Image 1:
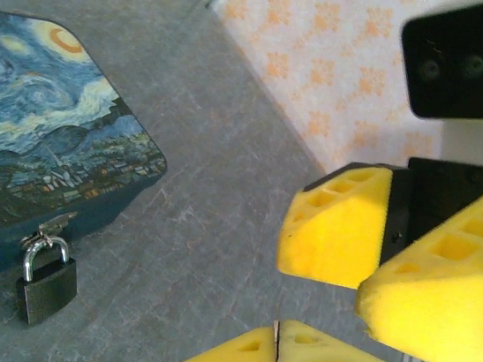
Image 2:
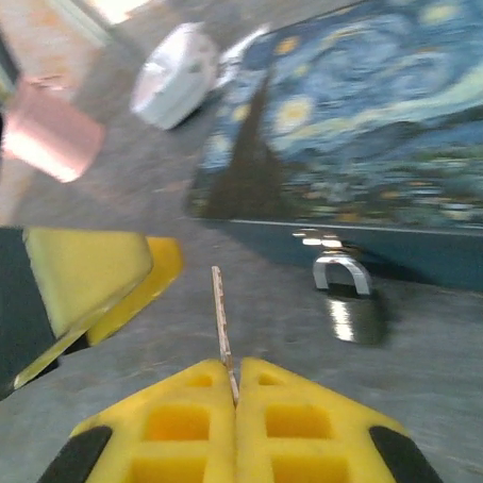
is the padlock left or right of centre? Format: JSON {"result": "right"}
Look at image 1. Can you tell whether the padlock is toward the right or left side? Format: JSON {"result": "left"}
